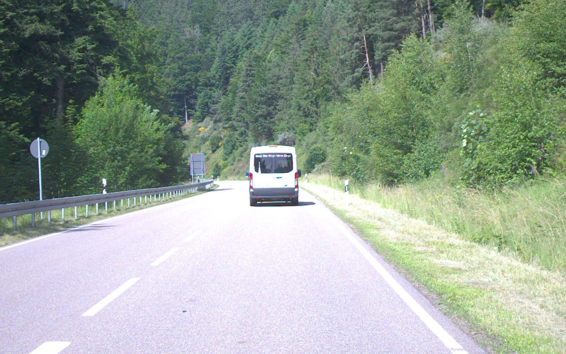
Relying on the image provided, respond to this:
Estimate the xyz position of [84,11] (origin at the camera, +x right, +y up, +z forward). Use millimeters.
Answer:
(-13855, 11510, 77119)

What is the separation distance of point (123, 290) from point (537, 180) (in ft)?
54.0

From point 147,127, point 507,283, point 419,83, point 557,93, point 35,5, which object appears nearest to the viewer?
point 507,283

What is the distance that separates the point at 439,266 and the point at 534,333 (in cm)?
675

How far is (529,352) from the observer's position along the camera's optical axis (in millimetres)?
9191

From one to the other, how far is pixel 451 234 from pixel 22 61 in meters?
55.0

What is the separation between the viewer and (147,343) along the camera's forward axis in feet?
32.1

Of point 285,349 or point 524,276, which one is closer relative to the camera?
point 285,349

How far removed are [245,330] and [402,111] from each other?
39.2 metres

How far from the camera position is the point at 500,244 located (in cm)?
2084

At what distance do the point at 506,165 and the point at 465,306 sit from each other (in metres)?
16.0

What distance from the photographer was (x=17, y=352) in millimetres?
9145

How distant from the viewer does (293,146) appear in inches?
1734

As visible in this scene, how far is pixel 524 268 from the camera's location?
1677cm

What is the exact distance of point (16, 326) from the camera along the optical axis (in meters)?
10.9

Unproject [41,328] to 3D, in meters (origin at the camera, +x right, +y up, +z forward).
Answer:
(-2.33, -1.45, 10.63)

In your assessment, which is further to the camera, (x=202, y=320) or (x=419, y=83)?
(x=419, y=83)

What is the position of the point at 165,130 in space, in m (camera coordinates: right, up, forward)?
(-8.10, 3.19, 76.43)

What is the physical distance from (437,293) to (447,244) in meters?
7.89

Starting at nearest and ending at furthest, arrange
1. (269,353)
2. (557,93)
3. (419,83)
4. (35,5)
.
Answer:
(269,353) < (557,93) < (419,83) < (35,5)

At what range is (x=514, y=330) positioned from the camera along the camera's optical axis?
10343 mm

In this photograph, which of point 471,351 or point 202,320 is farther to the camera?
point 202,320

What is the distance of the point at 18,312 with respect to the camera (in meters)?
11.9
